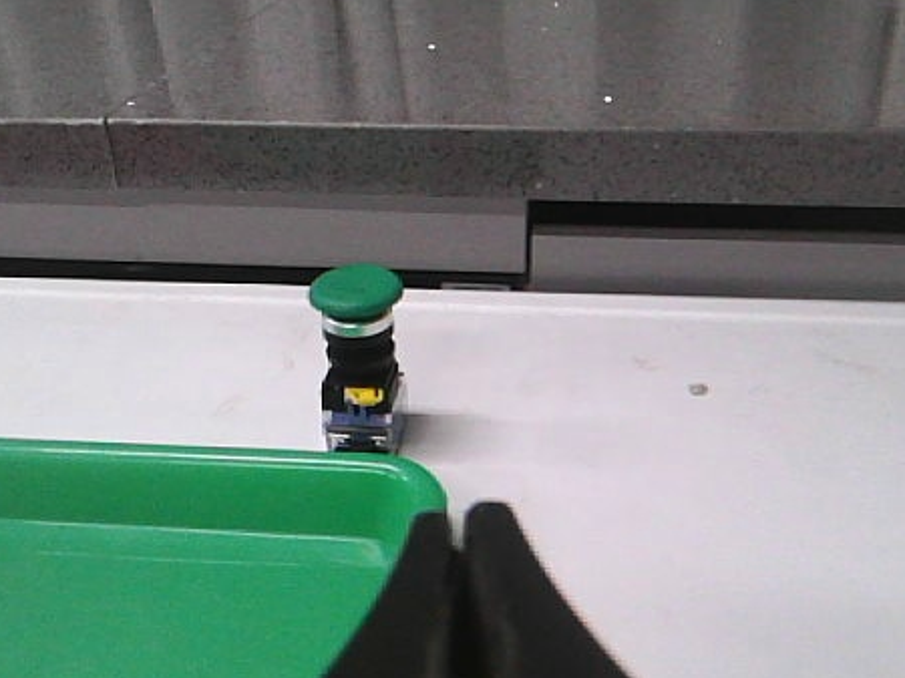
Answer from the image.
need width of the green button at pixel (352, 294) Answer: 36 millimeters
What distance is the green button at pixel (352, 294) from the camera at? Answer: 390 millimeters
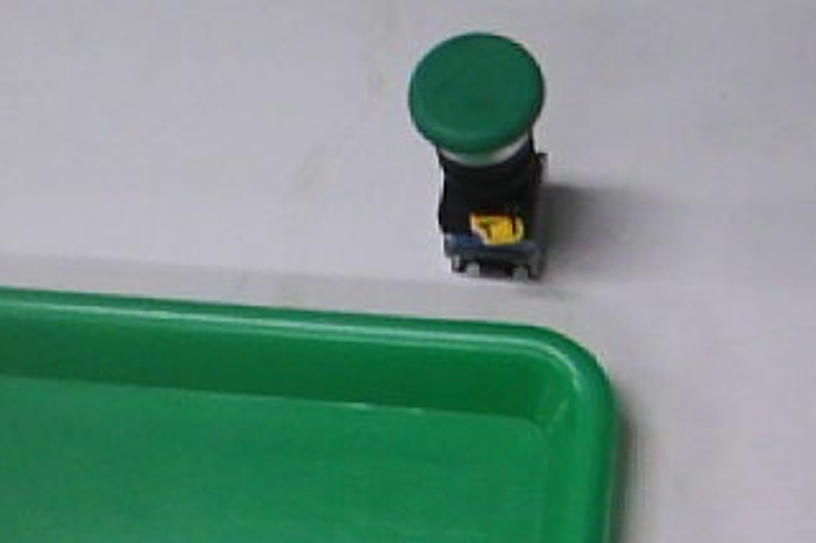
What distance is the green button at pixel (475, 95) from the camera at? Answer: 344 millimeters
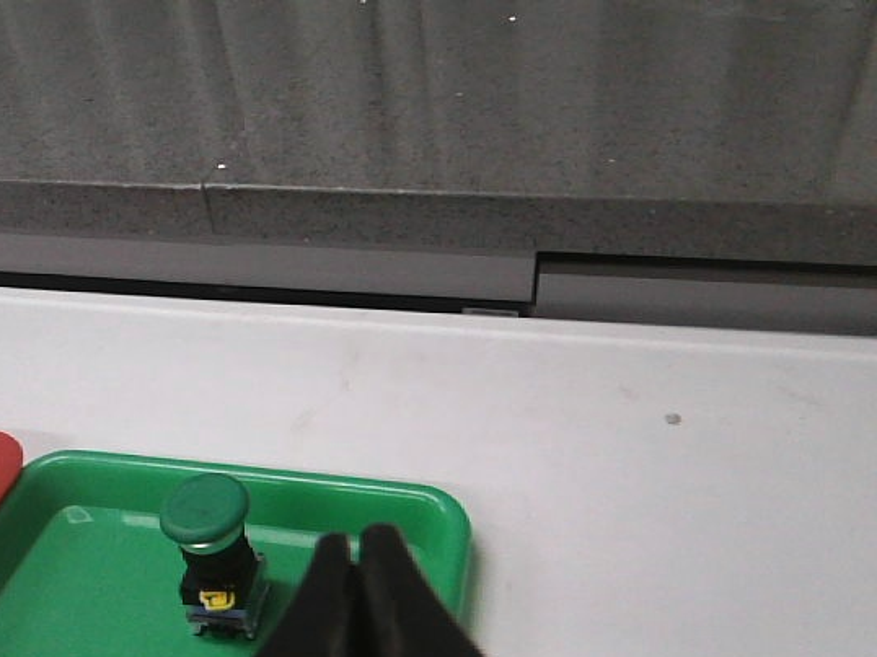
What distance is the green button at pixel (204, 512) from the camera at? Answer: 339 millimeters
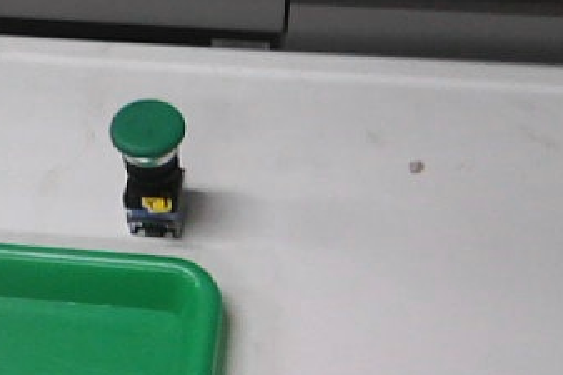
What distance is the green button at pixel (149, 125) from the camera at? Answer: 409 millimeters
